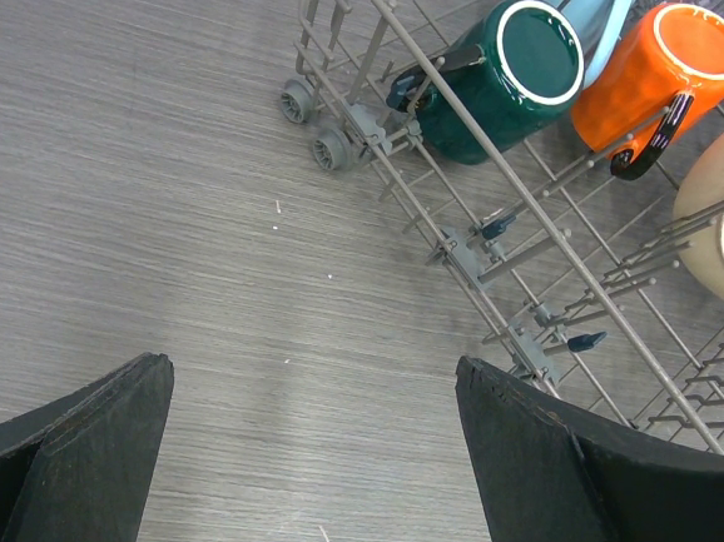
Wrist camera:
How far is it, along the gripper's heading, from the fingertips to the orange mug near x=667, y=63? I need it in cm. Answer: 25.7 cm from the fingertips.
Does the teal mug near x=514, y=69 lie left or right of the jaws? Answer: For the teal mug near x=514, y=69, it's right.
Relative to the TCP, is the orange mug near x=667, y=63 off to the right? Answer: Yes.
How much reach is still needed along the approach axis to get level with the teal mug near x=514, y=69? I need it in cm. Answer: 22.2 cm ahead.
